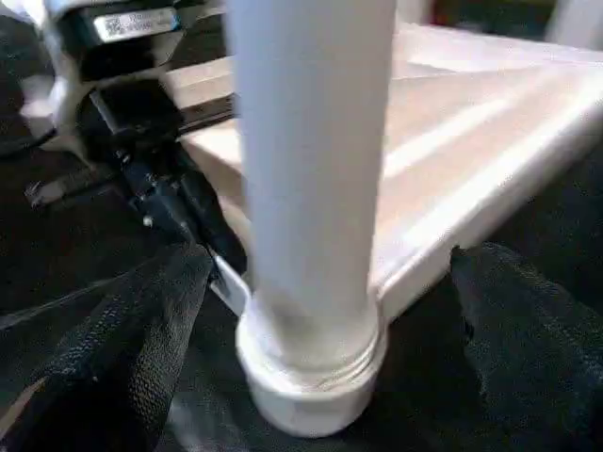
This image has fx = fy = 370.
Checking: how far is the spot at <53, 174> from my camera right now?
32.8 cm
Say the depth of the spot at <40, 163>.
34.5 cm
Is the spot at <588, 182> less than 10 cm from the camera?
no
